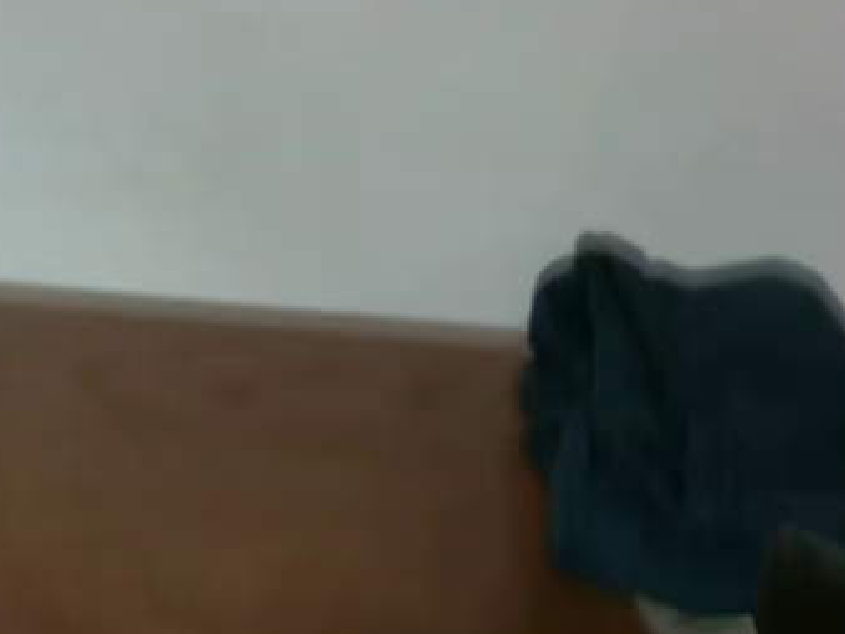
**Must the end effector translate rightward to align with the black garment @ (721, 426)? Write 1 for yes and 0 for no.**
1

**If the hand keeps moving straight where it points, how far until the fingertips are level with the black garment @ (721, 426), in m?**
around 0.315 m

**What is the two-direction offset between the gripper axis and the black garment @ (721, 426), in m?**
0.208 m to the right, then 0.185 m down

